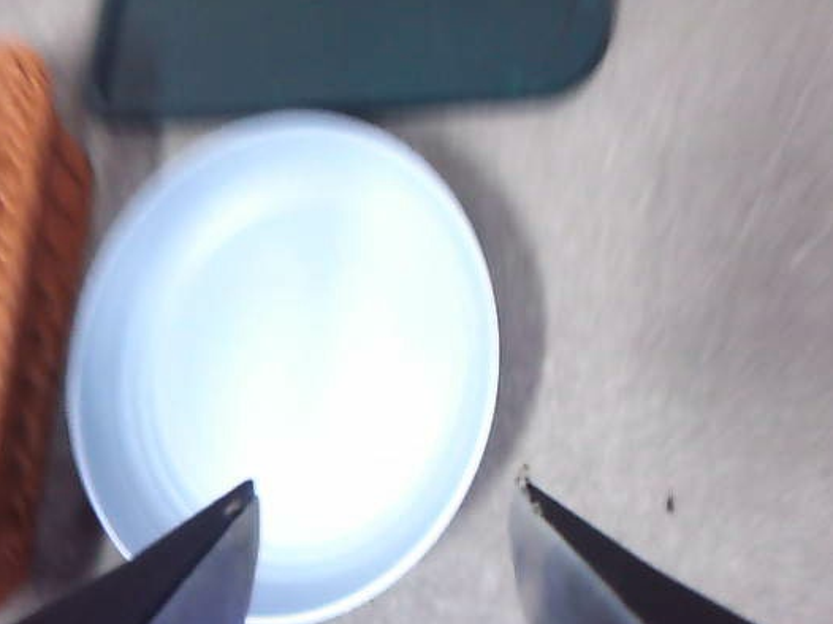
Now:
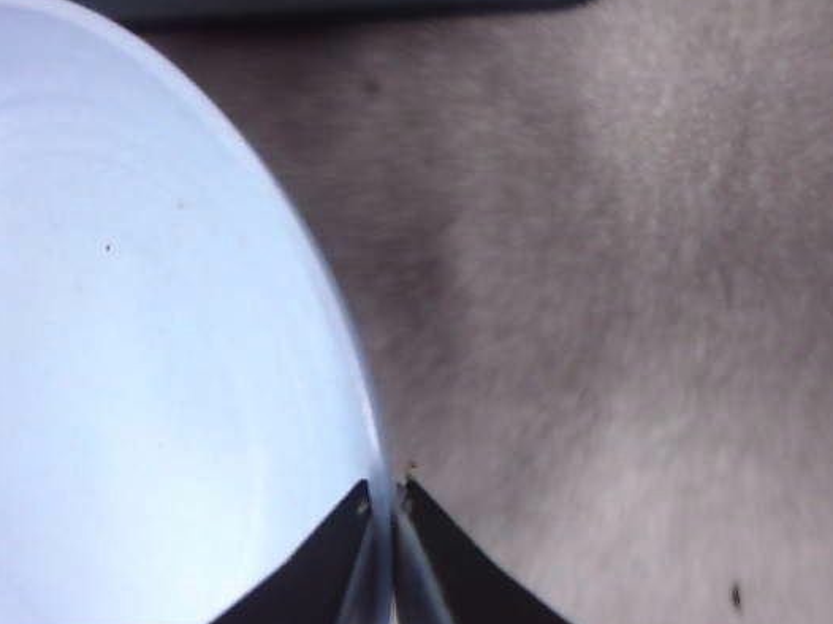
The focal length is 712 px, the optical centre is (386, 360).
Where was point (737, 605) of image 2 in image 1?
[671, 511]
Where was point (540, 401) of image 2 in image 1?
[527, 367]
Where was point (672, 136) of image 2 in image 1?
[617, 180]
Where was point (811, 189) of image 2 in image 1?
[710, 212]
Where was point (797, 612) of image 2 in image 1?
[714, 512]
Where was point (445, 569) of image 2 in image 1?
on the gripper
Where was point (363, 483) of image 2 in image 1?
on the gripper
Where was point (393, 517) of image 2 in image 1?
on the gripper
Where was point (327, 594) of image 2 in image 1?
on the gripper
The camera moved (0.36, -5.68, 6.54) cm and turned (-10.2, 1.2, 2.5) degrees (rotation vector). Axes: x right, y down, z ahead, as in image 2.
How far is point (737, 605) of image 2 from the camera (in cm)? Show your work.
In image 1: (671, 511)
Lens distortion: small
Without the rotation = (671, 511) rotated by (10.2, -1.2, -2.5) degrees = (652, 370)
Disparity in y = 370 − 605 = -235 px
Pixels from centre = 370 − 360 = 10 px
Depth = (focal length × move down − pixels from centre × move ahead) ÷ disparity = (712 × (-5.68) − 10 × 6.54) ÷ (-235) = (-4044.16 − 65.4) ÷ (-235) = -4109.56 ÷ (-235) = 17.5 cm
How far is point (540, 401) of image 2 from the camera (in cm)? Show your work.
In image 1: (527, 367)
Lens distortion: small
Without the rotation = (527, 367) rotated by (10.2, -1.2, -2.5) degrees = (511, 233)
Disparity in y = 233 − 401 = -168 px
Pixels from centre = 233 − 360 = -127 px
Depth = (focal length × move down − pixels from centre × move ahead) ÷ disparity = (712 × (-5.68) − (-127) × 6.54) ÷ (-168) = (-4044.16 − (-830.58)) ÷ (-168) = -3213.58 ÷ (-168) = 19.1 cm
